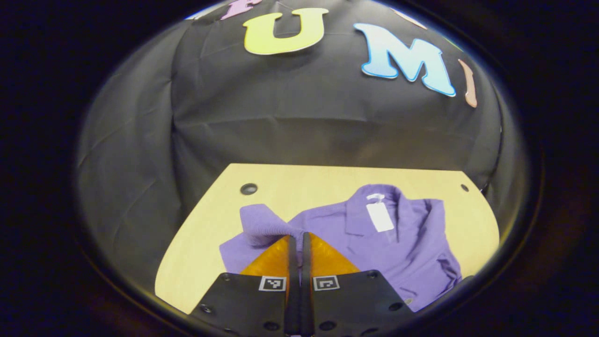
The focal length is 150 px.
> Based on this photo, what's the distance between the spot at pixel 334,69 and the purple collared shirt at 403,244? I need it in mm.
approximately 603 millimetres
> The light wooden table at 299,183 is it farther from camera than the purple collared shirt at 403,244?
yes
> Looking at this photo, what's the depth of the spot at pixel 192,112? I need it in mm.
approximately 572 millimetres
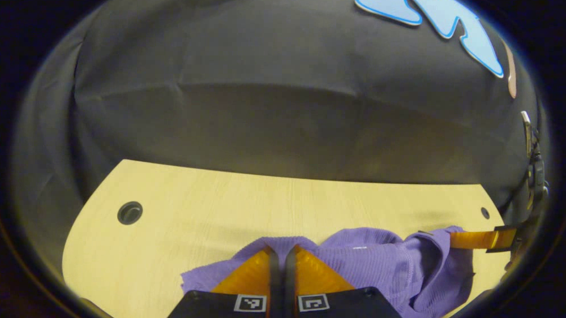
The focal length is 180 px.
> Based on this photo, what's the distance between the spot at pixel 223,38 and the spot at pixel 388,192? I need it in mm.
approximately 486 millimetres
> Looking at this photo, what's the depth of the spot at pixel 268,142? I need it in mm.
approximately 343 millimetres
